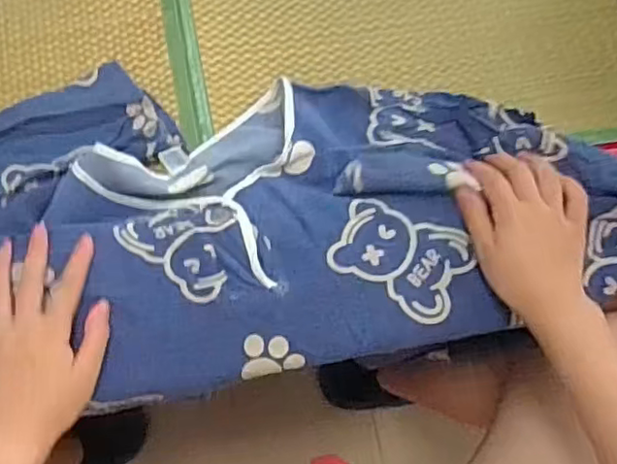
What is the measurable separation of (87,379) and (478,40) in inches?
18.16

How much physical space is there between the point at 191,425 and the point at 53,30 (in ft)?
1.997

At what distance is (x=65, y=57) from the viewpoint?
1.821 ft

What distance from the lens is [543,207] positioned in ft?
1.637

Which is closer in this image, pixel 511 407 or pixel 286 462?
pixel 511 407

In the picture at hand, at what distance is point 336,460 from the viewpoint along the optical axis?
0.930 m

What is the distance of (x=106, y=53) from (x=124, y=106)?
0.065 metres

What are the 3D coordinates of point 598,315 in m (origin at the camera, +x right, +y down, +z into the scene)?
(0.203, 0.058, 0.463)

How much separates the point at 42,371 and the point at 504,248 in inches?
13.94

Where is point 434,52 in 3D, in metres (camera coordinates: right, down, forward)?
(0.118, -0.171, 0.591)

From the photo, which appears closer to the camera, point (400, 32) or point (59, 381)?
point (59, 381)

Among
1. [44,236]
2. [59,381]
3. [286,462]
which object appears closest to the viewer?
[59,381]

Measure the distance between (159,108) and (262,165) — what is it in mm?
110

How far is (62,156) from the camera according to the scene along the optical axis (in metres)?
0.526

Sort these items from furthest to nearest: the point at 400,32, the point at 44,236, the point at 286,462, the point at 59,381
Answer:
1. the point at 286,462
2. the point at 400,32
3. the point at 44,236
4. the point at 59,381

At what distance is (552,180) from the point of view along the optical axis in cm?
50.8

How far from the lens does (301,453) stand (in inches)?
37.11

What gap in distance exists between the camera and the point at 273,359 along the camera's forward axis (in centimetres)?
48.0

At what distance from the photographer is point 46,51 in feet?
1.812

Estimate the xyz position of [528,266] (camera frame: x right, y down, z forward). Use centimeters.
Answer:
(16.2, 2.5, 48.2)

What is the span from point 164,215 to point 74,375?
140mm

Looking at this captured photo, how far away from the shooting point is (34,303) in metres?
0.455

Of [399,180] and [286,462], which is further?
[286,462]
